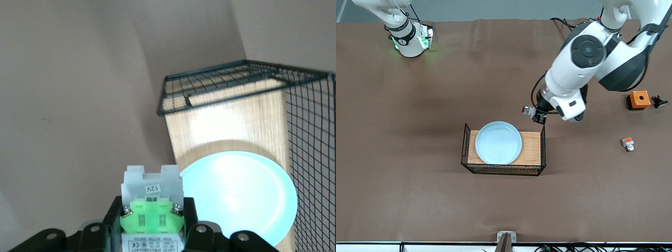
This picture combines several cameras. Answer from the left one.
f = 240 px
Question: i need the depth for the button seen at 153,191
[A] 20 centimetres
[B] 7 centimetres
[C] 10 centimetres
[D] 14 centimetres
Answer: [D]

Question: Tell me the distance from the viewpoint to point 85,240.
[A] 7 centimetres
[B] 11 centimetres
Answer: [B]

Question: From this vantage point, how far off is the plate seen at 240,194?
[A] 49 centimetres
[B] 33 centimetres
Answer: [B]

